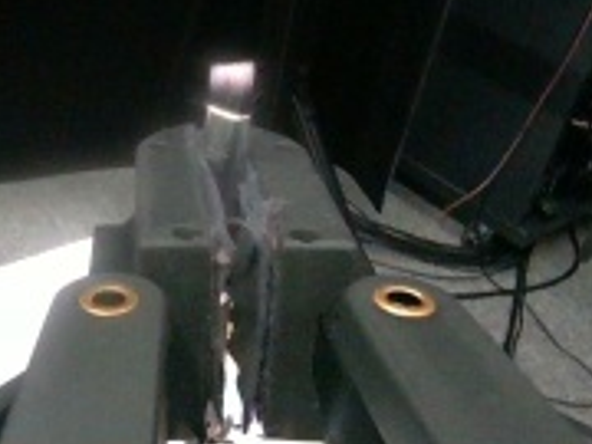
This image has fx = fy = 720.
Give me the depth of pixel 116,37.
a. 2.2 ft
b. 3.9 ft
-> b
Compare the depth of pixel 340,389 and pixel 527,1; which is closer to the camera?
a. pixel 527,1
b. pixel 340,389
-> b
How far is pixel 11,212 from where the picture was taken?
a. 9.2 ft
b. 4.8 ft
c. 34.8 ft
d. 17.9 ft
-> b
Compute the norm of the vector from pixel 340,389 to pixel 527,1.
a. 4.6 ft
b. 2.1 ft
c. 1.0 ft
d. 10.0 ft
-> a
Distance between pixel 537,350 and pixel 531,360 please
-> 0.1 ft.
